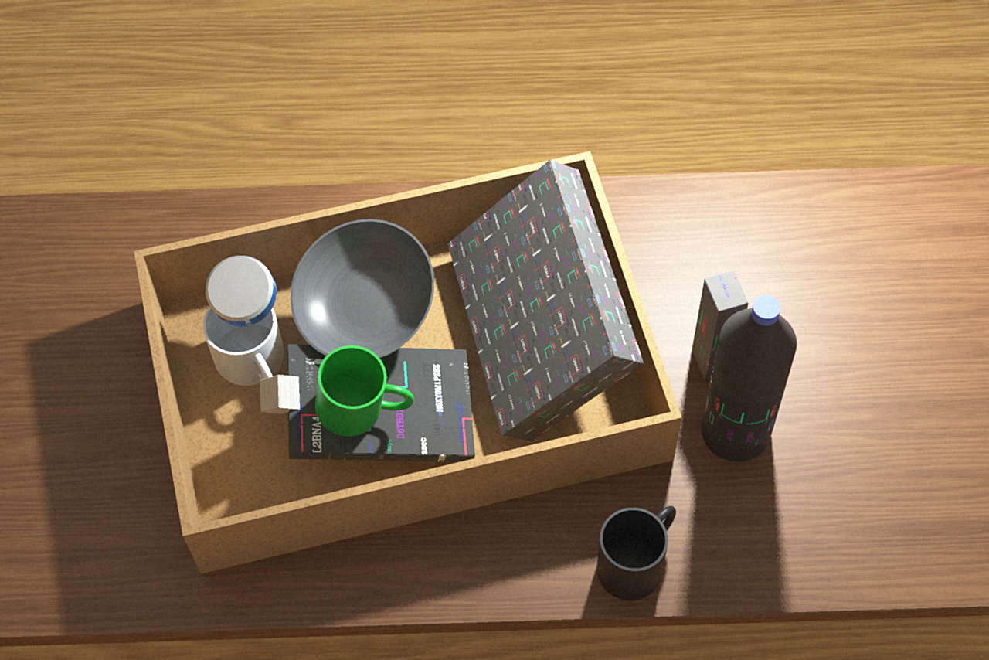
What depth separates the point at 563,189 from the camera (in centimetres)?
206.5

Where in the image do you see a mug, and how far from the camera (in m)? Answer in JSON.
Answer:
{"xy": [633, 549], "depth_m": 2.013}

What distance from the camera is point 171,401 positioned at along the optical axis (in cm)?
202.5

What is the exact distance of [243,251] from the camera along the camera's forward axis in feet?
7.03

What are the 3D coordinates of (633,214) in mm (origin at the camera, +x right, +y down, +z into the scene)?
(190, -157, 2256)

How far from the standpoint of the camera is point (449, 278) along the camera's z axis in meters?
2.21

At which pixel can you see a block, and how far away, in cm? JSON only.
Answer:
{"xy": [279, 394], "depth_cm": 200.3}

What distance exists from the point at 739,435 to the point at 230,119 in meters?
1.59

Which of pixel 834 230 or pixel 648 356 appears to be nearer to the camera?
pixel 648 356

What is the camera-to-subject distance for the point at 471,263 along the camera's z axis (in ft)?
7.05

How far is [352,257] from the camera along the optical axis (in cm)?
212.3

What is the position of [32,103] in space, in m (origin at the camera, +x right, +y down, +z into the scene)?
(-0.919, -0.451, 3.291)

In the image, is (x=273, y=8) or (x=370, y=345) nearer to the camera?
(x=370, y=345)

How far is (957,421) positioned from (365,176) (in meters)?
1.44

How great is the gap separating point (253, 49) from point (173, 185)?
355mm

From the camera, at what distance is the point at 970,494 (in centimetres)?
204.5

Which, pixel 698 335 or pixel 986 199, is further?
pixel 986 199

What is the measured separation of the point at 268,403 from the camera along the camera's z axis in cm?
201.5

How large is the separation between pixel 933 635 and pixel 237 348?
4.230ft
